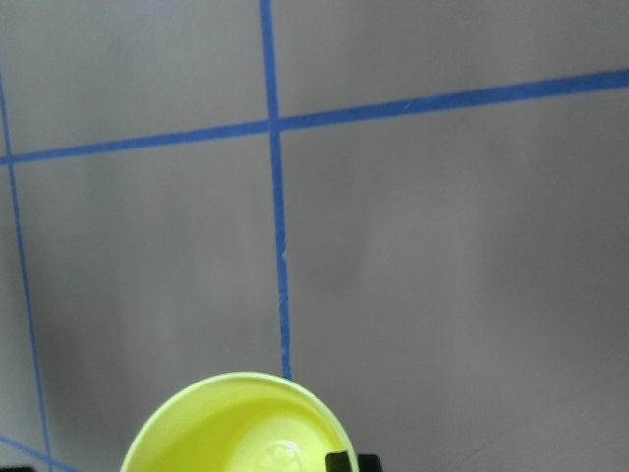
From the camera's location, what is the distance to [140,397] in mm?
498

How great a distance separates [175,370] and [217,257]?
138 mm

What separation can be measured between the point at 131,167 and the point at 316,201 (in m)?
0.215

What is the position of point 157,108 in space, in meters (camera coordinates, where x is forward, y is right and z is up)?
(0.425, -0.147, 0.118)

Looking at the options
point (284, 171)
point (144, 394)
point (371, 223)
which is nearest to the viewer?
point (371, 223)

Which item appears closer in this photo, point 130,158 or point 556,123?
point 556,123

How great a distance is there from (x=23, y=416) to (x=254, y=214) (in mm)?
517

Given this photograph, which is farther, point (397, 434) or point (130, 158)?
point (130, 158)

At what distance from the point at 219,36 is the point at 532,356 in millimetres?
339

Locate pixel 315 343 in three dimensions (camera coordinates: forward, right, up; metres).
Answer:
(0.372, 0.001, -0.090)

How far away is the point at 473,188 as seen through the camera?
29.6cm

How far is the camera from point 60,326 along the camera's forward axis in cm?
55.8

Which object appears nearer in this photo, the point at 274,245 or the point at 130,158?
the point at 274,245

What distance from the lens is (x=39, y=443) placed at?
0.623 metres

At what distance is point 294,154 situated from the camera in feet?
1.177

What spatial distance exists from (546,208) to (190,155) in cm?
29.5

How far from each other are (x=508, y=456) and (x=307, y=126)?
0.275 metres

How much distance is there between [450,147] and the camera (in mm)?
299

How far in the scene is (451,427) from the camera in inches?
12.78

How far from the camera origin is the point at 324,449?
7.58 inches

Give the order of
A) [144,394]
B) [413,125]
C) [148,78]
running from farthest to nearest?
[144,394] > [148,78] > [413,125]

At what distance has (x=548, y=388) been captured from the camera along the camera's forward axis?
289 mm

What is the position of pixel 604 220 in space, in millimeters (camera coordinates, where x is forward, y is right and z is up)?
(262, 168, 8)
